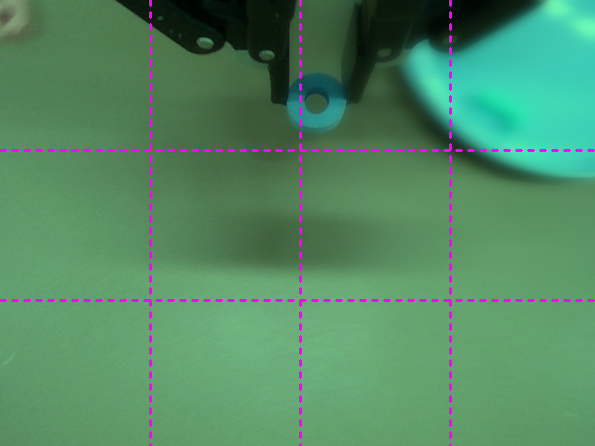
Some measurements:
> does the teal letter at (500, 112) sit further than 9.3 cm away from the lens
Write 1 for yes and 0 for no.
1
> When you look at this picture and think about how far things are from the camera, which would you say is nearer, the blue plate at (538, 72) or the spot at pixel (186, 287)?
the spot at pixel (186, 287)
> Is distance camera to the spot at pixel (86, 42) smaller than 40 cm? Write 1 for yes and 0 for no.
1
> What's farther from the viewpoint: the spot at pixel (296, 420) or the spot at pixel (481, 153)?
the spot at pixel (481, 153)
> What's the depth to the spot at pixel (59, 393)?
19.2 cm
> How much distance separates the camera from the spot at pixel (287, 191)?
22.0 cm
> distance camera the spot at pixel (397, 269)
21.2 cm
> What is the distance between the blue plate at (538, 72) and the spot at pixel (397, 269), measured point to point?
16.5 cm
